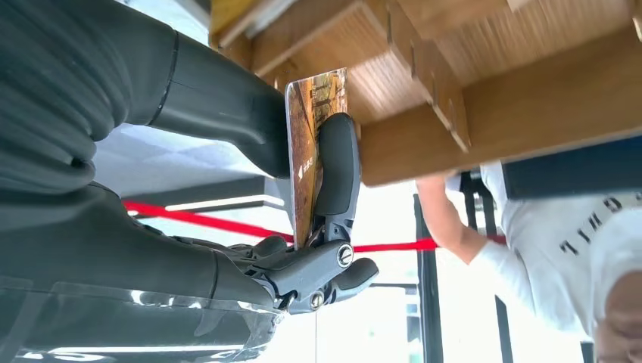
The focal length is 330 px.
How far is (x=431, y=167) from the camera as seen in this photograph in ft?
0.929

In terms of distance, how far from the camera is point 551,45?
0.752 feet

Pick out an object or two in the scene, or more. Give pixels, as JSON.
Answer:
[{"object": "thin brown-and-gold printed card", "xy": [309, 144]}]

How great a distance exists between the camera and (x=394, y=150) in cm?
30.6

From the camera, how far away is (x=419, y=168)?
11.38 inches

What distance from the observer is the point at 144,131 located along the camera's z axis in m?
2.435
